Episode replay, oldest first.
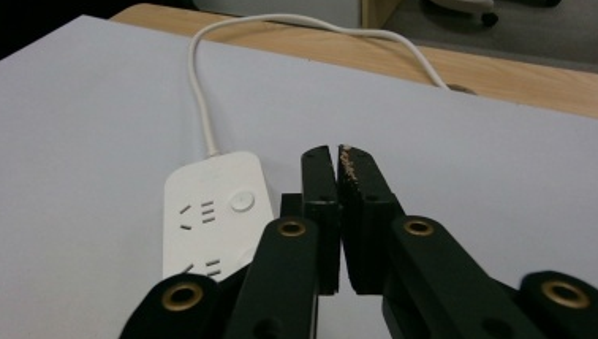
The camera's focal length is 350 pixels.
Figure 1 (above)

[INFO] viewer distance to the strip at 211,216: 21 centimeters.
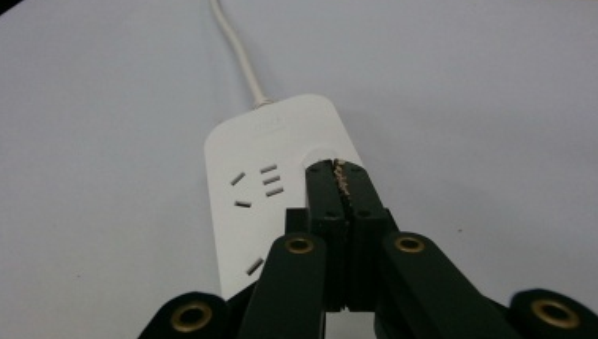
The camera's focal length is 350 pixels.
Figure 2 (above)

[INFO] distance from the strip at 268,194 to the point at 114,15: 34 centimeters.
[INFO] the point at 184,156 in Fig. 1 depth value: 30 centimeters.
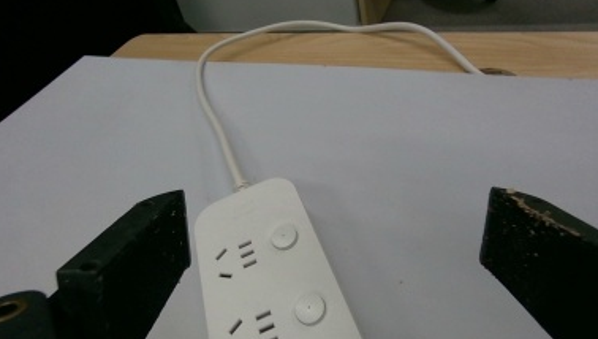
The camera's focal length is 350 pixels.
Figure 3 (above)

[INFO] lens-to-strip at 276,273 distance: 17 centimeters.
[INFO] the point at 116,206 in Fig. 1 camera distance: 27 centimeters.
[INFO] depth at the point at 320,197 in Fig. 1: 8 centimeters.
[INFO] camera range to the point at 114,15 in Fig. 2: 37 centimeters.
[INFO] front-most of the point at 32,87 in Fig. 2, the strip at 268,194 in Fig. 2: The strip at 268,194 in Fig. 2.
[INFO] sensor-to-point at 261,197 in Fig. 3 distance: 21 centimeters.
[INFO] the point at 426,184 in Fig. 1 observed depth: 25 centimeters.
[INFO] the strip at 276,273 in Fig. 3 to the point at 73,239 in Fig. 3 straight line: 19 centimeters.
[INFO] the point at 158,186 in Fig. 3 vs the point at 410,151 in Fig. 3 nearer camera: The point at 410,151 in Fig. 3.
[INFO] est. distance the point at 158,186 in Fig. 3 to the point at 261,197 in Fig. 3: 12 centimeters.
